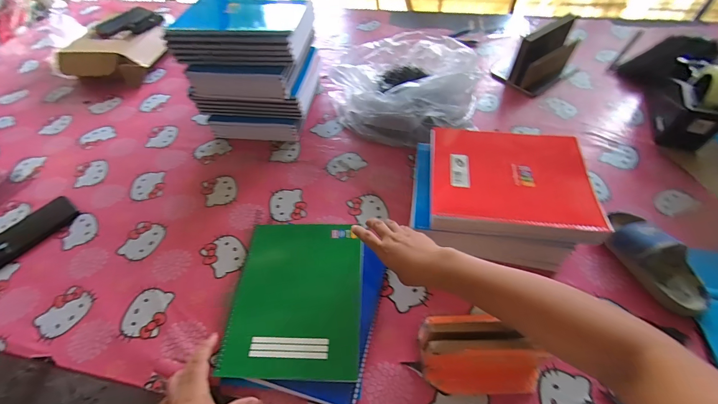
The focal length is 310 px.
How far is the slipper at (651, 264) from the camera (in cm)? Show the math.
Edges: (612, 212), (705, 310)
Real span across the view ≈ 20.9 cm
Span in pixels = sqrt((705 - 612)^2 + (310 - 212)^2) = 135 px
Depth = focal length * real span / span in pixels = 310 * 20.9 / 135 = 48.0 cm
